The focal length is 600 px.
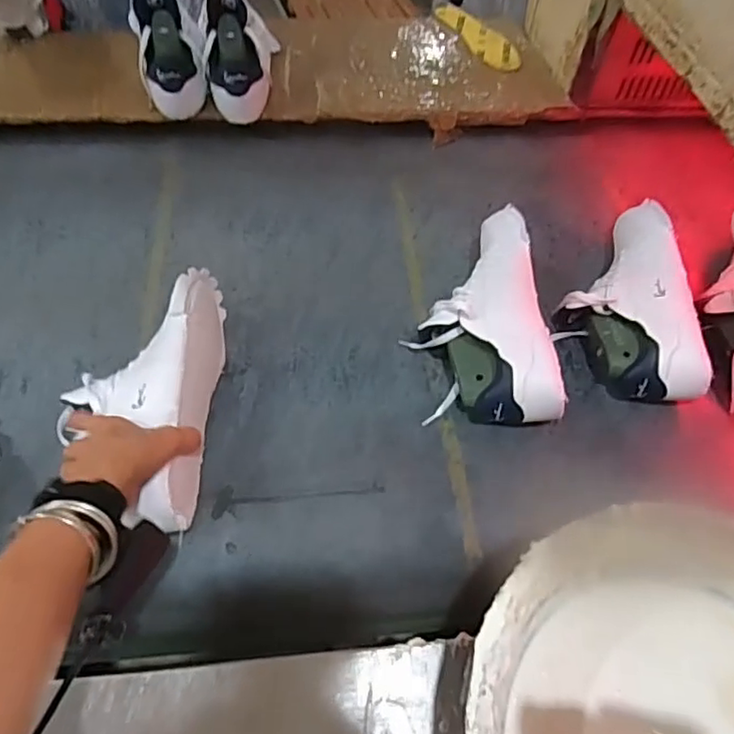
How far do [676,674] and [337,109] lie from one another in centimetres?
82.3

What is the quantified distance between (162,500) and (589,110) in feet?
2.919

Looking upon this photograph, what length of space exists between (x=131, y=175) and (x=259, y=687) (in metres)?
0.679

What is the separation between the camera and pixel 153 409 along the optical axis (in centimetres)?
54.5

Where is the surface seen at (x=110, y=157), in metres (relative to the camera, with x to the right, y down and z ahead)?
(-0.367, -0.301, 0.851)

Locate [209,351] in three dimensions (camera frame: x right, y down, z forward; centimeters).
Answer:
(-16.5, -1.7, 63.0)

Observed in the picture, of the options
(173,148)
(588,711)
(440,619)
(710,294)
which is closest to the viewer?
(588,711)

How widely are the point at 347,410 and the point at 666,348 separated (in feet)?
1.111

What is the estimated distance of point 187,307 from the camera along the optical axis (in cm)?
60.2

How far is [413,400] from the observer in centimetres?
65.5

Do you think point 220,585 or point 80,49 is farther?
point 80,49

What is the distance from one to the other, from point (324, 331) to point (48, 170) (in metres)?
0.471

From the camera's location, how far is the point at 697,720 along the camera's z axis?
0.438m

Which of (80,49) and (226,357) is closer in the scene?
(226,357)

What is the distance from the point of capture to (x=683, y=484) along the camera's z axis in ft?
1.994

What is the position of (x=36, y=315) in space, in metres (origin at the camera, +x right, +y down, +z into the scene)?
(-0.381, -0.060, 0.694)

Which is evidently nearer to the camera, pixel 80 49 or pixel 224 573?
pixel 224 573

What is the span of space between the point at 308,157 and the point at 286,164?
0.036 metres

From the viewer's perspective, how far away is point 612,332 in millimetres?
666

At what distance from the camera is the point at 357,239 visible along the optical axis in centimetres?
79.3

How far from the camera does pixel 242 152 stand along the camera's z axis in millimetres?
867

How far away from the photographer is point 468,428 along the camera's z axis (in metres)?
0.641

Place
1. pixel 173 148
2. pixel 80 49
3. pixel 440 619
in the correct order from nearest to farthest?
1. pixel 440 619
2. pixel 173 148
3. pixel 80 49
